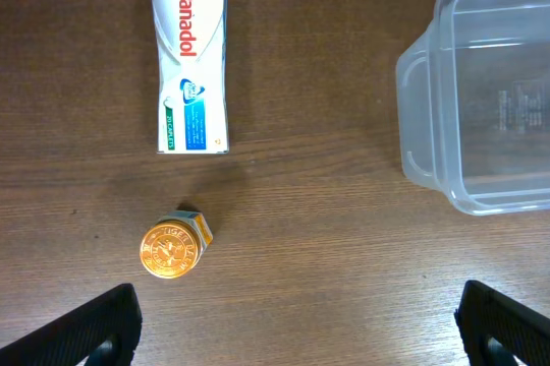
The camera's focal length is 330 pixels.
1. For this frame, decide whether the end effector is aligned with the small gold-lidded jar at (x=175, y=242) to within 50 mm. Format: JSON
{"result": false}
